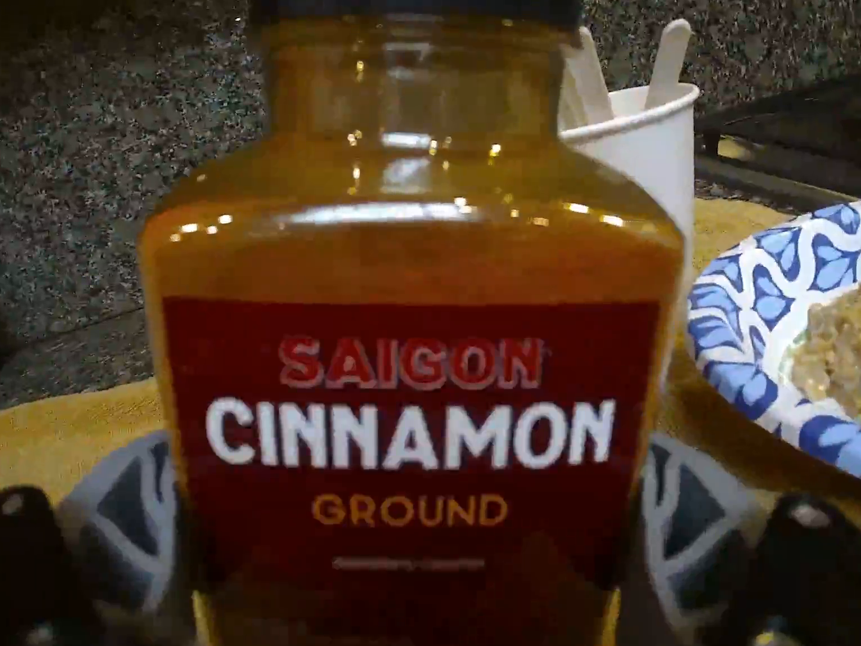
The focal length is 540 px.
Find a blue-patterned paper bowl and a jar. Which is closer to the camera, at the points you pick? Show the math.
Blue-patterned paper bowl: at (755, 291), depth ≈ 20.5 cm
Jar: at (411, 307), depth ≈ 6.8 cm
Comparison: 6.8 < 20.5
Closer: jar
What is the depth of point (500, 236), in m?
0.066
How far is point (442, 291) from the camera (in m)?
0.068
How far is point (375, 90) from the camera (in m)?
0.072
